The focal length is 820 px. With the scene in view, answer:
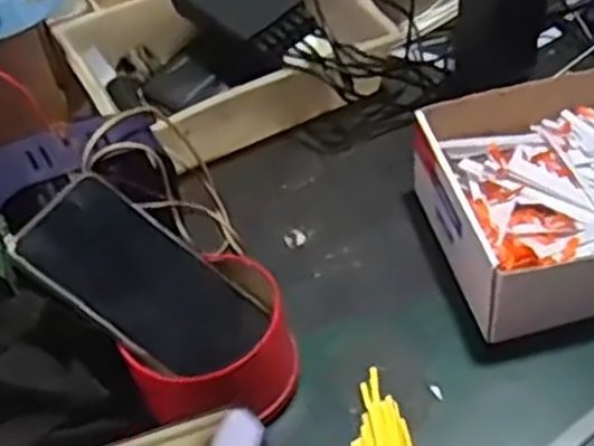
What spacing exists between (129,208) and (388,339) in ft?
0.63

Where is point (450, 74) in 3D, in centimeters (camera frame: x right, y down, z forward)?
(14.0, -13.4, 75.0)

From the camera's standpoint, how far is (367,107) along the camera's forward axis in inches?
29.61

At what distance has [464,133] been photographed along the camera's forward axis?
0.65 m

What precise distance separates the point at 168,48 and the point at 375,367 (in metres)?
0.39

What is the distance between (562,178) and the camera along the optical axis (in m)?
0.61

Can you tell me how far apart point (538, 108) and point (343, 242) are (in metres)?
0.19

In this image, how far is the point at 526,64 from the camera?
0.69m

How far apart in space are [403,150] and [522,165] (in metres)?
0.12

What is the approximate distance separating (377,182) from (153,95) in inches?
8.38

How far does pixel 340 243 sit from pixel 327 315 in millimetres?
75

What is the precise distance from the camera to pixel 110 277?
0.52m

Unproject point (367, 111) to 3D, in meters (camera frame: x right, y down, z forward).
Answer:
(0.065, -0.099, 0.749)

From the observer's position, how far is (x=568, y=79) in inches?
25.25

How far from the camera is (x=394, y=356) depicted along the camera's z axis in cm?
56.3

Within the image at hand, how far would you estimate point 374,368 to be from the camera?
55.0 centimetres

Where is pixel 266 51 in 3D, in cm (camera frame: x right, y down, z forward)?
(-2.1, -13.9, 70.6)

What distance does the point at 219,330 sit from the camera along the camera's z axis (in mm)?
548
